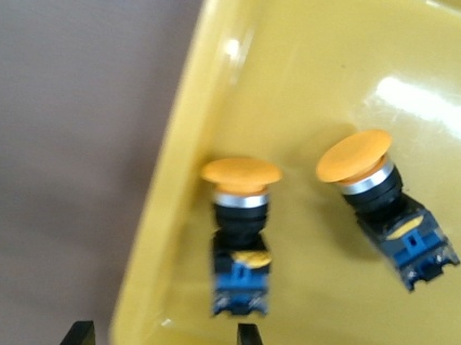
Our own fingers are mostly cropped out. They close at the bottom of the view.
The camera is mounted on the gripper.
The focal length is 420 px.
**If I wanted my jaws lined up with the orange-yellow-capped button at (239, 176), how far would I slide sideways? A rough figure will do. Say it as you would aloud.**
right: three centimetres

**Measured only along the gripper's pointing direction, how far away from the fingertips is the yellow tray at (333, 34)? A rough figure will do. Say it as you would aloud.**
six centimetres

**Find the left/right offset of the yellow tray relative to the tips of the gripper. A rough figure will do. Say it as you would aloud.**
right: eight centimetres

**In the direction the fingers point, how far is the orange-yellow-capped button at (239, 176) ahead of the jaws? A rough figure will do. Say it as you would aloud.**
five centimetres

